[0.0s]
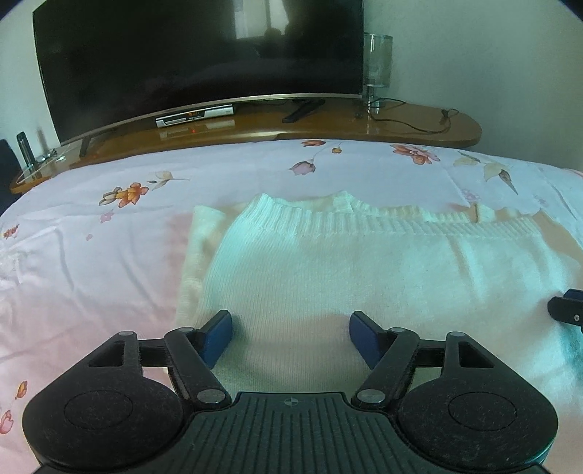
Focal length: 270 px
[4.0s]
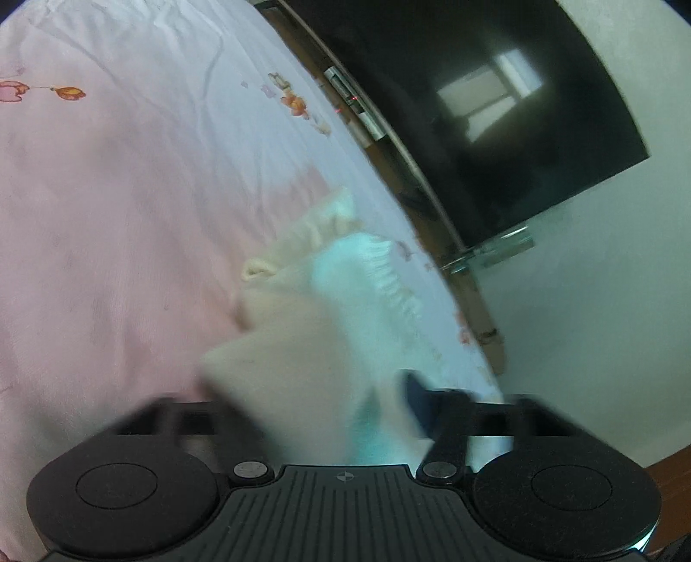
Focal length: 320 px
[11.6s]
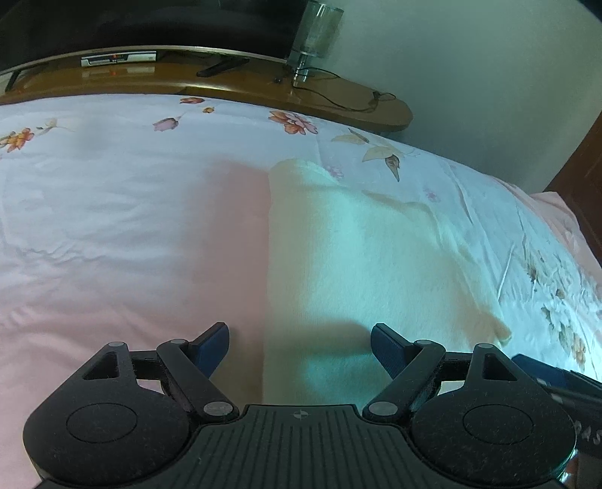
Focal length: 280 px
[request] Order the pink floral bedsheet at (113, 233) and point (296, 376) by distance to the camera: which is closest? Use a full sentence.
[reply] For the pink floral bedsheet at (113, 233) versus point (296, 376), closer to the camera is point (296, 376).
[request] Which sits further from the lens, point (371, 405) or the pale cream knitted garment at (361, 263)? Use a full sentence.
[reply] As for the pale cream knitted garment at (361, 263) and point (371, 405), the farther away is the pale cream knitted garment at (361, 263).
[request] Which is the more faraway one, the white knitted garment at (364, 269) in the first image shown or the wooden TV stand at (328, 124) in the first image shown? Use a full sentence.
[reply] From the camera's viewpoint, the farther of the white knitted garment at (364, 269) in the first image shown and the wooden TV stand at (328, 124) in the first image shown is the wooden TV stand.
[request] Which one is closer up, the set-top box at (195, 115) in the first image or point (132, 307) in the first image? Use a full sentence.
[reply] Weighing the set-top box at (195, 115) in the first image against point (132, 307) in the first image for camera distance, the nearer is point (132, 307) in the first image.
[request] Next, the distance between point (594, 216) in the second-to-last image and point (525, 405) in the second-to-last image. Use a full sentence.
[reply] From point (594, 216) in the second-to-last image to point (525, 405) in the second-to-last image it is 119.9cm.
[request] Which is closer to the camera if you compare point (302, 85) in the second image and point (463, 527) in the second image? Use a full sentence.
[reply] Looking at point (302, 85) in the second image and point (463, 527) in the second image, what sits nearer the lens is point (463, 527) in the second image.
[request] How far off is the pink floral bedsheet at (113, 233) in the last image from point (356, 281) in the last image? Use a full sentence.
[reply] The vector from point (356, 281) in the last image to the pink floral bedsheet at (113, 233) in the last image has a length of 18.0cm.
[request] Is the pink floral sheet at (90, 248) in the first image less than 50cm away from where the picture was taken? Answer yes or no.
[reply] yes
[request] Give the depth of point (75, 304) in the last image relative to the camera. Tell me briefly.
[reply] Point (75, 304) in the last image sits 13.5cm from the camera.
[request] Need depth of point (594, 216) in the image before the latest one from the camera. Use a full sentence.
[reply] The camera's distance to point (594, 216) in the image before the latest one comes out to 87.8cm.
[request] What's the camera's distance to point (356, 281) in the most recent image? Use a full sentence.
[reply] The distance from the camera to point (356, 281) in the most recent image is 17.2cm.
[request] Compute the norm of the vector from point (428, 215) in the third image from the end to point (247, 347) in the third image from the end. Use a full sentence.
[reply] The Euclidean distance from point (428, 215) in the third image from the end to point (247, 347) in the third image from the end measures 20.0cm.
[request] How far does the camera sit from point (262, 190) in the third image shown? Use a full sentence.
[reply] From the lens, point (262, 190) in the third image shown is about 25.6cm away.
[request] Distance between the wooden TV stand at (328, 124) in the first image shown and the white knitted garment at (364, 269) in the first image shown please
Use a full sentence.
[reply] The direct distance between the wooden TV stand at (328, 124) in the first image shown and the white knitted garment at (364, 269) in the first image shown works out to 60.7cm.
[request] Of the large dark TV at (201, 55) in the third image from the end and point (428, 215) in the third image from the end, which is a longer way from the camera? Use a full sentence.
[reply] Of the large dark TV at (201, 55) in the third image from the end and point (428, 215) in the third image from the end, the more distant from the viewpoint is the large dark TV at (201, 55) in the third image from the end.
